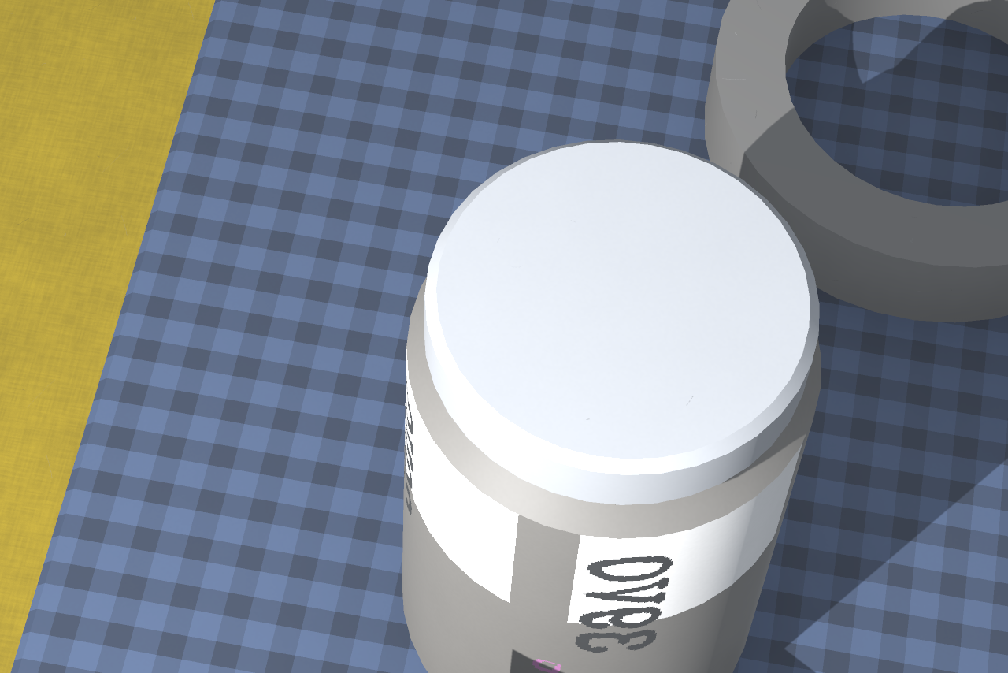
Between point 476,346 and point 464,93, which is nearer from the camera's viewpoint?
point 476,346

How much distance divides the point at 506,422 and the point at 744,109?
0.612 ft

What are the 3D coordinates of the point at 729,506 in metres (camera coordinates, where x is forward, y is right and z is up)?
(0.442, 0.040, -0.030)

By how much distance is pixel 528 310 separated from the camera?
1.440 ft

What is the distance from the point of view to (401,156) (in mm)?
609

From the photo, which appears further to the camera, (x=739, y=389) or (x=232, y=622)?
(x=232, y=622)

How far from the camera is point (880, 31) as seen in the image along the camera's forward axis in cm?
63.6

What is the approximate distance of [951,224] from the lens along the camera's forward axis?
0.576 metres

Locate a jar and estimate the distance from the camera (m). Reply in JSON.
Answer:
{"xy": [603, 415], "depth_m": 0.428}

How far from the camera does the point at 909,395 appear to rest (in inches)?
22.84

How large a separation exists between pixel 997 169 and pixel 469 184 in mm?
130

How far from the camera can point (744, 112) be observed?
0.591m

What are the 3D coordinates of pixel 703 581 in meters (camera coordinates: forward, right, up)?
(0.464, 0.037, -0.046)

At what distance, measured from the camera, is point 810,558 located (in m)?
0.557

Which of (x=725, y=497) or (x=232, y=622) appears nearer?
(x=725, y=497)

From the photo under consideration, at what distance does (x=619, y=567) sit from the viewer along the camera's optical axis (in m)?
0.449

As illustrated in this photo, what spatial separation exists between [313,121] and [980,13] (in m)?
0.172

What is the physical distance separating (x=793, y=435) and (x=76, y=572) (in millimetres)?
179
